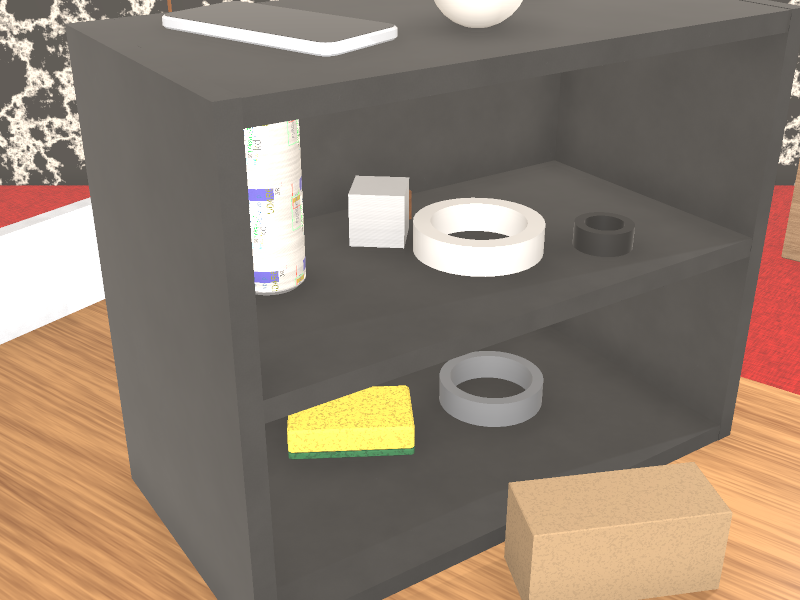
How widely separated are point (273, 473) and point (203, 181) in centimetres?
35.7

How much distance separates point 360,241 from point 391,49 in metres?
0.213

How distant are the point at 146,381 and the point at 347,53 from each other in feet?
0.953

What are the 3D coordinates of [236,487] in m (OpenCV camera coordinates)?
(-0.101, 0.116, 0.614)

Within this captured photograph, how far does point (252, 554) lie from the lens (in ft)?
2.052

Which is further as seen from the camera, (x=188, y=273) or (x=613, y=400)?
(x=613, y=400)

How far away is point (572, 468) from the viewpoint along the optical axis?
0.829 meters

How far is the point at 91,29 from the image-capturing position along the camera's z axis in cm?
65.7

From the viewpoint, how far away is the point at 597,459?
0.840 meters

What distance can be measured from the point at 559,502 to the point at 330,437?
0.217 m

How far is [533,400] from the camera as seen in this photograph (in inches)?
35.05

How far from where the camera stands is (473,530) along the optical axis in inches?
29.82

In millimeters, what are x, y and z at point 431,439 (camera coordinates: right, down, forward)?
(28, 122, 866)

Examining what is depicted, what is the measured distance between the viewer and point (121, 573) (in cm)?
73.8

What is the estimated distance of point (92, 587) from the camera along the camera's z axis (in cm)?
72.5

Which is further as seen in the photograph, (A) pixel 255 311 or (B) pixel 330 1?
(B) pixel 330 1

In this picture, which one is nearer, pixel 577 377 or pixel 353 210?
pixel 353 210
